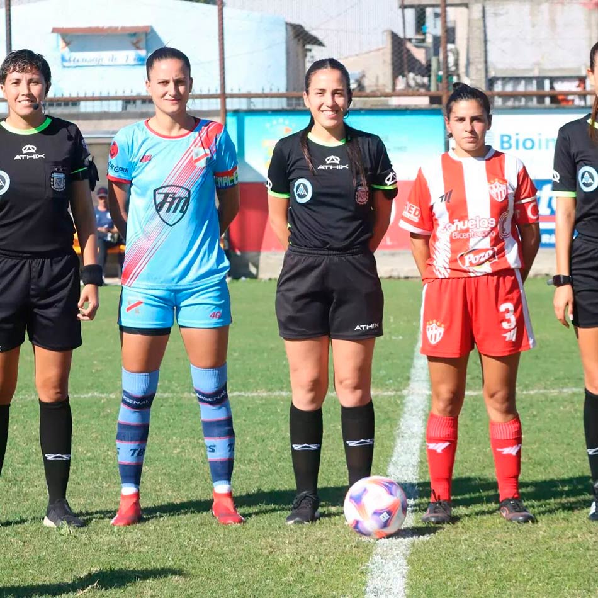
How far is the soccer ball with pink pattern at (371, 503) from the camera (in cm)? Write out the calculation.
Endpoints: (343, 507), (407, 507)
True size ≈ 27.3 cm
Size in pixels = 407 − 343 = 64 px
Focal length ≈ 2020 px
Distance from the camera = focal length × true size / size in pixels = 2020 × 27.3 / 64 = 861.7 cm
